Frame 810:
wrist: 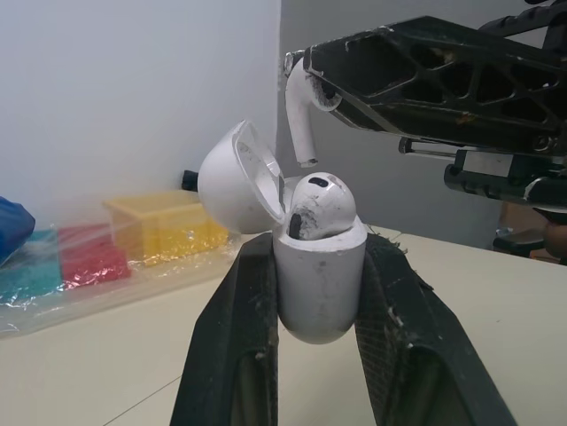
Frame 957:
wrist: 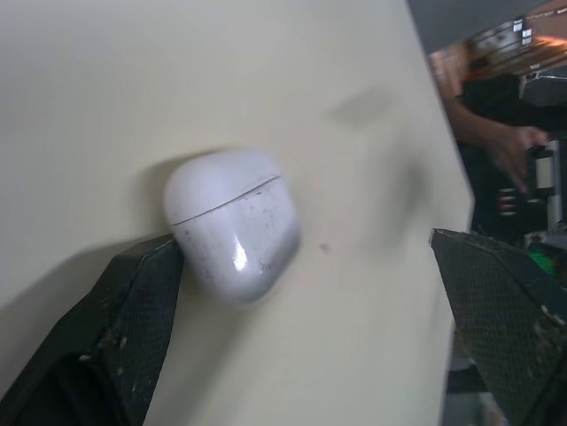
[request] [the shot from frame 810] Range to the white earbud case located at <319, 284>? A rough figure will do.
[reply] 3 inches
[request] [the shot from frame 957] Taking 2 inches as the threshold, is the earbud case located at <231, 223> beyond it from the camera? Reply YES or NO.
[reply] YES
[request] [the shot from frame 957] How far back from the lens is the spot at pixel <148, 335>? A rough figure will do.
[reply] 3 inches
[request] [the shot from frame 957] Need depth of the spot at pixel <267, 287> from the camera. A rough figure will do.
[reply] 4 inches
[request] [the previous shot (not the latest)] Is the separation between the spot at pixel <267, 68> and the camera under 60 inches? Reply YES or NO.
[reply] YES
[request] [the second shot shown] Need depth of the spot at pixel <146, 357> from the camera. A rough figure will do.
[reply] 3 inches
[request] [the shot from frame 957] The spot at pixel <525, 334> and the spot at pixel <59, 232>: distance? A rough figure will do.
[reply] 4 inches
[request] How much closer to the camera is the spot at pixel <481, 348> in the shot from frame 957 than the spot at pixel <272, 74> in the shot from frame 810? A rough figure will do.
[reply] 32 inches
